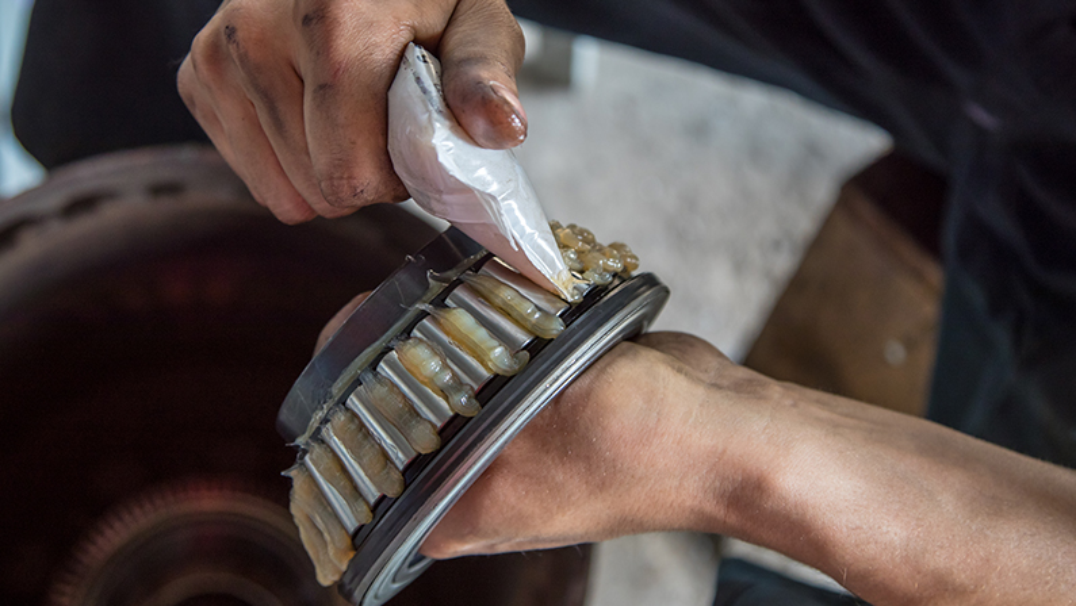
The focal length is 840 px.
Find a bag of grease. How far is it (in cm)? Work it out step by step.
Location: (467, 176)
Edges: (394, 81), (567, 298)
Apparent size = sqrt((567 - 394)^2 + (298 - 81)^2) = 278 px
Real size: about 8.5 cm
Depth = focal length * real size / apparent size = 840 * 8.5 / 278 = 25.7 cm
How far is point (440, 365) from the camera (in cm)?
27.4
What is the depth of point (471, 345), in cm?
27.1
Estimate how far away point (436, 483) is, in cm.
26.5
